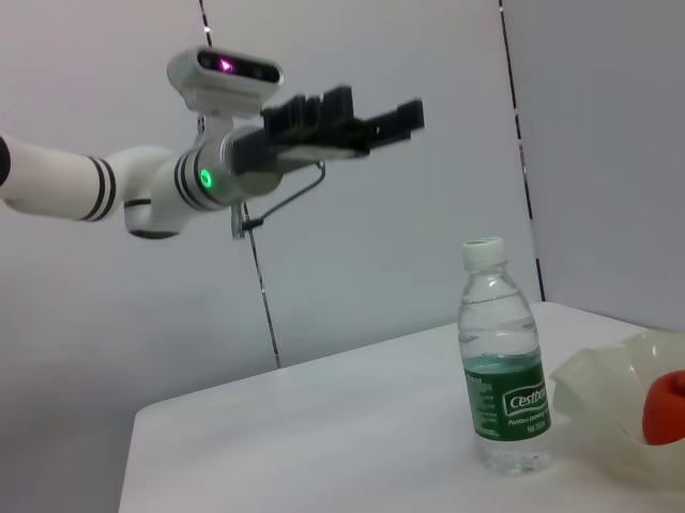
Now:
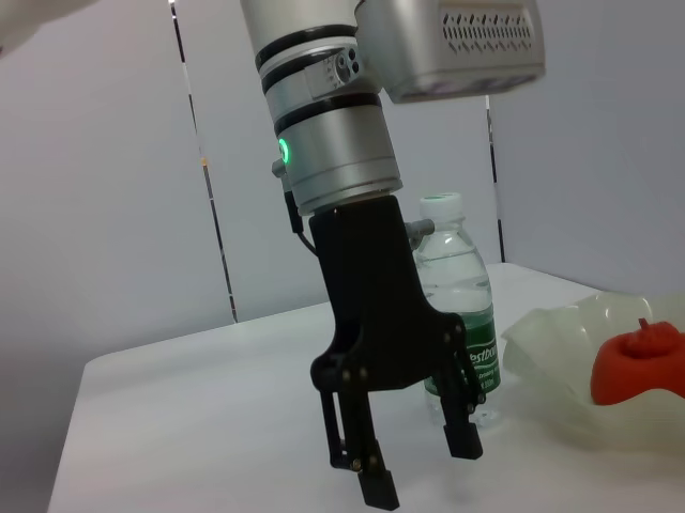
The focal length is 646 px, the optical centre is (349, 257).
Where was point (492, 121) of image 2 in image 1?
[526, 161]
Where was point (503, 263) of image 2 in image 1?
[544, 302]
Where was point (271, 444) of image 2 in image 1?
[323, 489]
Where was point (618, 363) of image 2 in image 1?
[669, 402]
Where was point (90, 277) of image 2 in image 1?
[141, 327]
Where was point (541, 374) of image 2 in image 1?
[591, 415]
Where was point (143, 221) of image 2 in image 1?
[191, 272]
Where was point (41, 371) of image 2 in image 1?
[95, 421]
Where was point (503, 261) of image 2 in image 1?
[544, 300]
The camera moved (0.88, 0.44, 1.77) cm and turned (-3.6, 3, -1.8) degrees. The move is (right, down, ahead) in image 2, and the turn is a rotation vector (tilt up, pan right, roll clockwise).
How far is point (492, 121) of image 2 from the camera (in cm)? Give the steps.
In image 1: (526, 161)
Lens distortion: small
Corrected for the turn = (526, 161) rotated by (3.6, -3, 1.8) degrees = (495, 126)
Parallax in y = 126 − 121 = 5 px, too small to triangulate
Depth by eye ≈ 94.1 cm
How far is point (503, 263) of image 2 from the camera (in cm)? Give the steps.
In image 1: (544, 302)
Lens distortion: small
Corrected for the turn = (544, 302) rotated by (3.6, -3, 1.8) degrees = (506, 266)
Parallax in x = 506 − 503 = 3 px, too small to triangulate
Depth by eye ≈ 98.5 cm
